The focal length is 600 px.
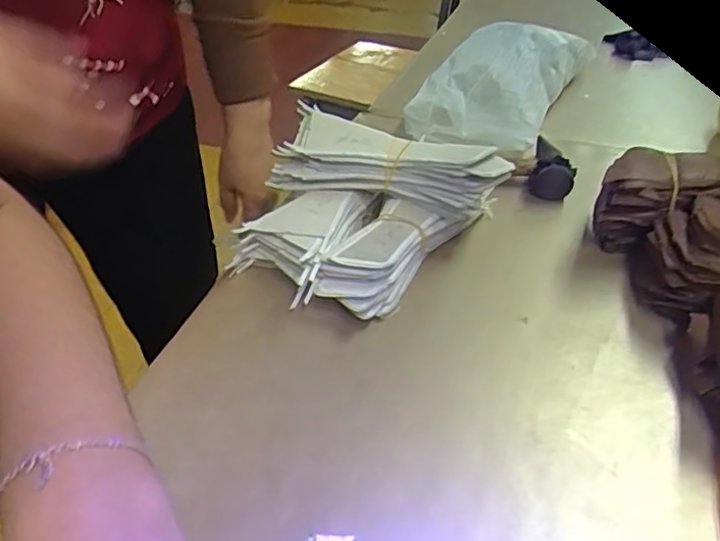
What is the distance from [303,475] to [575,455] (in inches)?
6.13

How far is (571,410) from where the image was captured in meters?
0.366

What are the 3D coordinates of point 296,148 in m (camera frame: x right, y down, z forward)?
(-0.052, -0.100, 0.491)

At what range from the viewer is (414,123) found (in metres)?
0.627

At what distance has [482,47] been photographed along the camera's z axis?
665 mm

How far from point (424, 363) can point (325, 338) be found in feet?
0.236

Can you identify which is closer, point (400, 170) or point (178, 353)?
point (178, 353)

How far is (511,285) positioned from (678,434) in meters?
0.148

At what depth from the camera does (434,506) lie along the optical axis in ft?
1.052

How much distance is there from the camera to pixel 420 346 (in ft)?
1.353

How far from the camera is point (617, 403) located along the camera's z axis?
14.59 inches

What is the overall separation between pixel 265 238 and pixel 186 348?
0.331 feet

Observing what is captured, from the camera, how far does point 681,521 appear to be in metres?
0.311

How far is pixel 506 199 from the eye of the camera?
1.805 feet

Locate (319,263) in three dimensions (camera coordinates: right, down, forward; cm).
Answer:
(-2.9, -0.5, 42.8)

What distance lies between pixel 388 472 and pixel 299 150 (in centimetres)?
27.0

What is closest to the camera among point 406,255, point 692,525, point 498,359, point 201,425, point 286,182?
point 692,525

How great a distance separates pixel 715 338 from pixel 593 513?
5.25 inches

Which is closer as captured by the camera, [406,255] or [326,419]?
[326,419]

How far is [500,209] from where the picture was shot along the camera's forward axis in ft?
1.767

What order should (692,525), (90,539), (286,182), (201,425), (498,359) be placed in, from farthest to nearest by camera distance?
(286,182), (498,359), (201,425), (692,525), (90,539)

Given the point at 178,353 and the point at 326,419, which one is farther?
the point at 178,353

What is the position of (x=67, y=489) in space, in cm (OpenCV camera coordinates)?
(-9.4, 7.0, 19.2)
